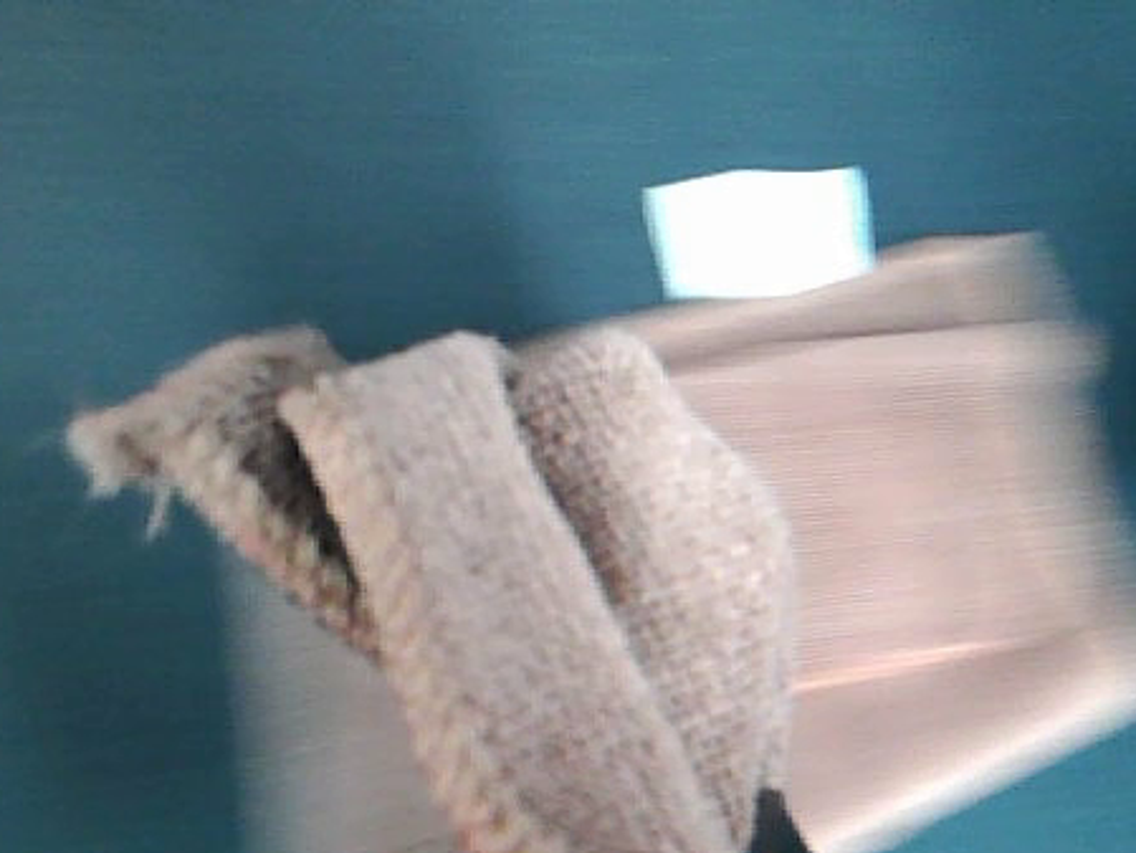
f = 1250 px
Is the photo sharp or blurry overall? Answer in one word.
Blurry

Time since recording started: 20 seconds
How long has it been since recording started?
It has been 20 seconds since recording started.

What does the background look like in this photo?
The background is a plain, blurry teal-blue surface.

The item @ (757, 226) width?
About 3.0 centimetres

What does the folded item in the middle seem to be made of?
It seems to be made of a coarse woven or knitted fabric.

